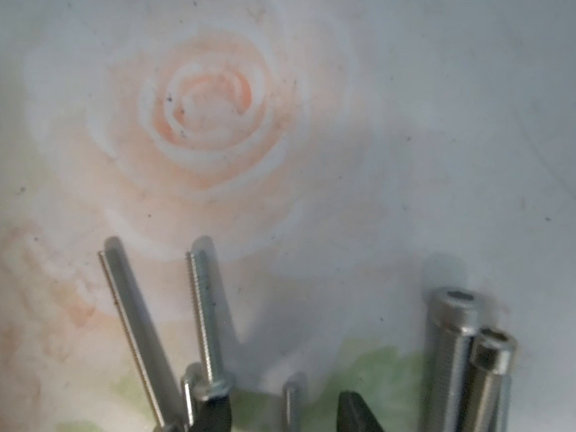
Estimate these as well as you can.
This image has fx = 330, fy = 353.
Q1. aim check on the hex-head screw seen at (216,385), tolerance 3.4 centimeters
Reply YES or NO.
A1. YES

